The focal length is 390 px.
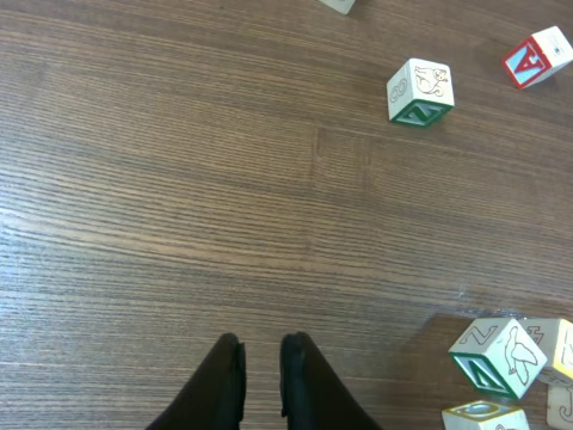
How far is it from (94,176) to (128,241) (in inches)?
1.59

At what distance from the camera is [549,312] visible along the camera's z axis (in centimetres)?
26.2

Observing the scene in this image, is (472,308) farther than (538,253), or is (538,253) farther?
(538,253)

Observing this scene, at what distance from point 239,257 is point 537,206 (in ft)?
0.728

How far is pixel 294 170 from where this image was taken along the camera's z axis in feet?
0.778

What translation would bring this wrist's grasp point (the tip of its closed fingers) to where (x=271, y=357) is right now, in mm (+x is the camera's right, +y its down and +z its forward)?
(-3, 41, 107)

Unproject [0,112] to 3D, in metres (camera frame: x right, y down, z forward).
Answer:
(-0.152, -0.054, 0.197)

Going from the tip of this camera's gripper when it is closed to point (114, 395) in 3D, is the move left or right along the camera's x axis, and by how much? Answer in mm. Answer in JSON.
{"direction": "left", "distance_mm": 75}

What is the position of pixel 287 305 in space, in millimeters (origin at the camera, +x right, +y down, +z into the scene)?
(0, 49, 212)

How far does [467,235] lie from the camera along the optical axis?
26.0cm

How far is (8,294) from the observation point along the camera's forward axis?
0.175 meters

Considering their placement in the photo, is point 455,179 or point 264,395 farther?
point 455,179

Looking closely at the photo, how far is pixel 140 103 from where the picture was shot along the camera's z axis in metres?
0.221

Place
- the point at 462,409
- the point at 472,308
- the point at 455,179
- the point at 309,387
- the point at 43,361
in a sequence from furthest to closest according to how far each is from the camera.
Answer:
1. the point at 455,179
2. the point at 472,308
3. the point at 462,409
4. the point at 43,361
5. the point at 309,387

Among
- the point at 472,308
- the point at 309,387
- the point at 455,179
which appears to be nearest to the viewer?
the point at 309,387

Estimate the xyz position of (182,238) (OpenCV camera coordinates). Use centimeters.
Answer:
(-5.6, 1.3, 20.6)

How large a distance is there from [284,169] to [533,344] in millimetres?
168

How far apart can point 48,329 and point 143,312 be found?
43mm

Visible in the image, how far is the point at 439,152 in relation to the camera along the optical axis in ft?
0.900

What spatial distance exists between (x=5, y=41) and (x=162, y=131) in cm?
10.0

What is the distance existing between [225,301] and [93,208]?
0.084 meters

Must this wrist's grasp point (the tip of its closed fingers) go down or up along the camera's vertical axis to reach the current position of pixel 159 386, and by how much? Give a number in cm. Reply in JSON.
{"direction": "down", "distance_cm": 4.9}

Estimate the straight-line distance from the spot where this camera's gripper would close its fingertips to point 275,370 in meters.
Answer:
0.115

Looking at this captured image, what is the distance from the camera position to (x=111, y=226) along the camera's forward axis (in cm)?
19.7

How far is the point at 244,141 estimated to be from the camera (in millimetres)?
233

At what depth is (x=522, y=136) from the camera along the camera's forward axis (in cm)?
30.2

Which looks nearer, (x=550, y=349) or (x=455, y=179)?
(x=550, y=349)
